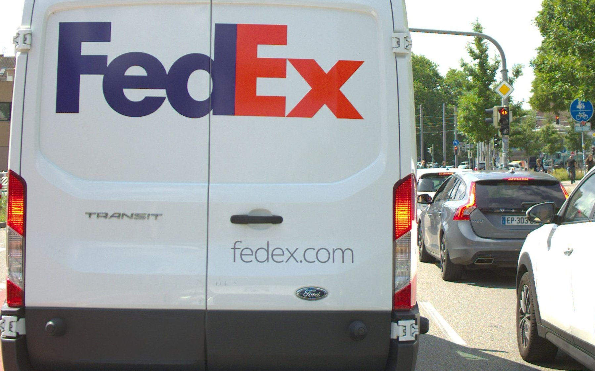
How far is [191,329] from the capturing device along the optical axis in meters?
5.11

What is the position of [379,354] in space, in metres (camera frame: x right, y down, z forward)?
(0.37, 0.76, 5.11)

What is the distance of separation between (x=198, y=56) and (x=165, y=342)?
1307 millimetres

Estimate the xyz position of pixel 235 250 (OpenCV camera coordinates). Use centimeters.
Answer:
(-28, 29, 512)

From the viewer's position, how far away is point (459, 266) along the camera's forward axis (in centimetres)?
1467

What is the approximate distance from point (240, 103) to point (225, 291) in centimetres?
86

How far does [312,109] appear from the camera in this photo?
5.21m

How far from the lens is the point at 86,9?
5276 mm

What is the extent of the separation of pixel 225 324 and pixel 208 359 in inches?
7.3

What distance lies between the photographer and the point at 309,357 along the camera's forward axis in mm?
5097

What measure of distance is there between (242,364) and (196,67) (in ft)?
4.46

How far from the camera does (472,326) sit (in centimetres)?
1097

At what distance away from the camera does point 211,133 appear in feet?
16.9

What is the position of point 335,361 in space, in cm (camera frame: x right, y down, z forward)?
(17, 78, 509)

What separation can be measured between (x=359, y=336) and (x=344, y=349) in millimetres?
93

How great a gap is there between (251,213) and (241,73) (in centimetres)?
64

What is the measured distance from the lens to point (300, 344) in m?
5.11

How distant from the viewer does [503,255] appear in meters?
14.1
